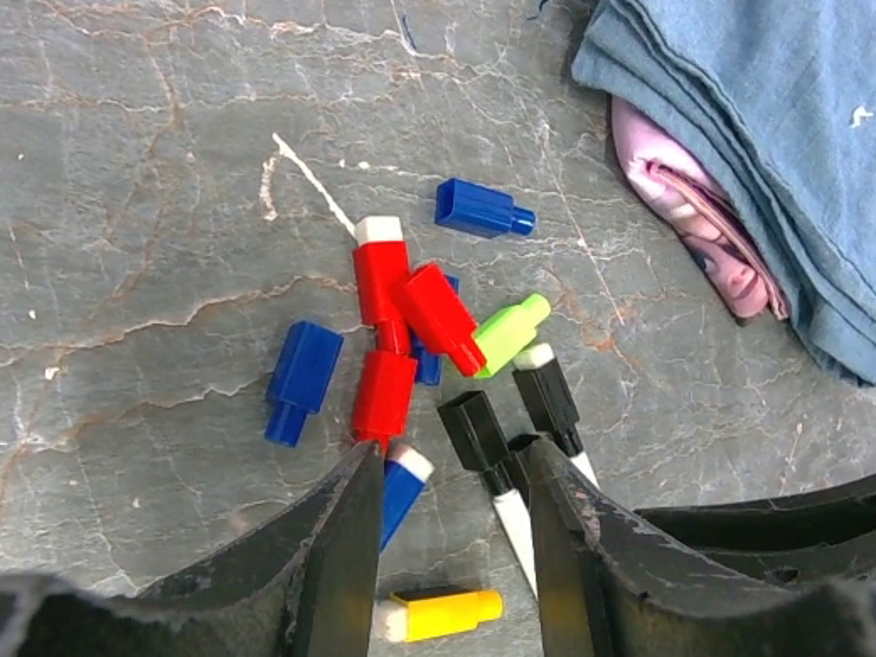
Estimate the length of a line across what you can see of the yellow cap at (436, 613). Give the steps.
Real span: about 1.2 cm
Endpoints: (436, 595), (438, 637)
Span in the image = sqrt((438 - 436)^2 + (637 - 595)^2) = 42 px
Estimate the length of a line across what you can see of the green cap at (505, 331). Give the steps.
Real span: about 1.5 cm
Endpoints: (492, 315), (521, 351)
Span in the image = sqrt((521 - 492)^2 + (351 - 315)^2) = 46 px
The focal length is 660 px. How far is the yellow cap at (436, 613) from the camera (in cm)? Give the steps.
Depth = focal length * real span / span in the image = 660 * 1.2 / 42 = 18.9 cm
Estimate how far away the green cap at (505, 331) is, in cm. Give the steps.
Depth = focal length * real span / span in the image = 660 * 1.5 / 46 = 21.5 cm
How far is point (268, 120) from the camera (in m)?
0.185
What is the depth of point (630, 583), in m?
0.072
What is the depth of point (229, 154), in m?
0.179
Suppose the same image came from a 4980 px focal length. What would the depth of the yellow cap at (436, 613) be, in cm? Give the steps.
Depth = focal length * real span / span in the image = 4980 * 1.2 / 42 = 142.3 cm
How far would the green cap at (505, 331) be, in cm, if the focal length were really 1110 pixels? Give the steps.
Depth = focal length * real span / span in the image = 1110 * 1.5 / 46 = 36.2 cm
